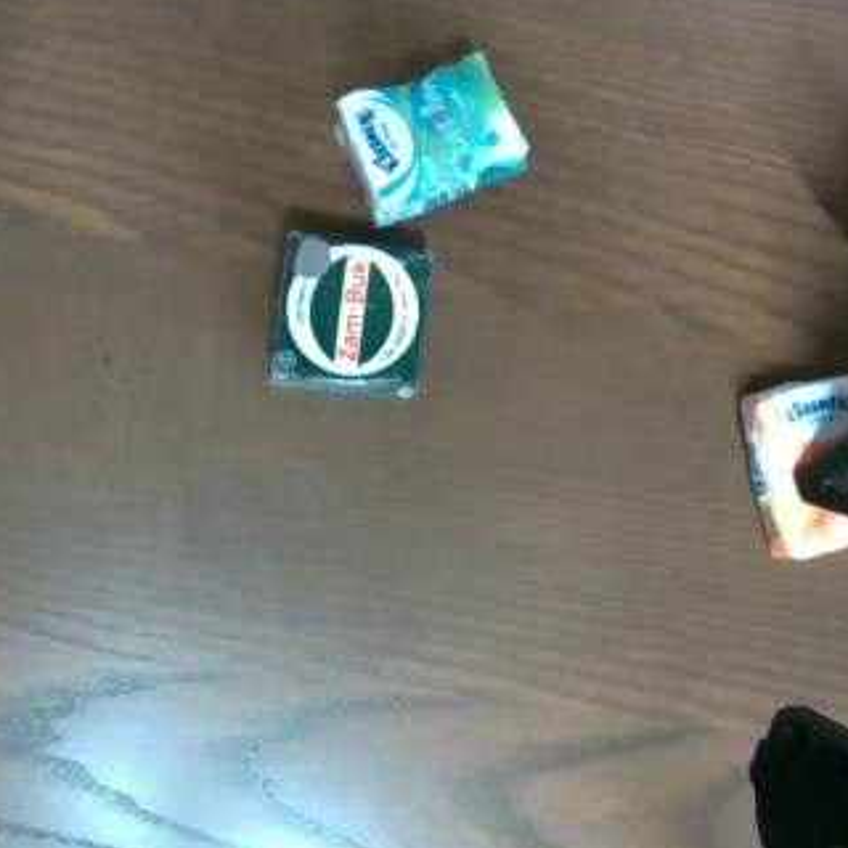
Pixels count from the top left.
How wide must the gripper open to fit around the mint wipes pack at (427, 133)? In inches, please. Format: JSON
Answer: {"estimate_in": 3}
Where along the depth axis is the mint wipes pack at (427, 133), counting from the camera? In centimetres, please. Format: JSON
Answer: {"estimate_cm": 36}
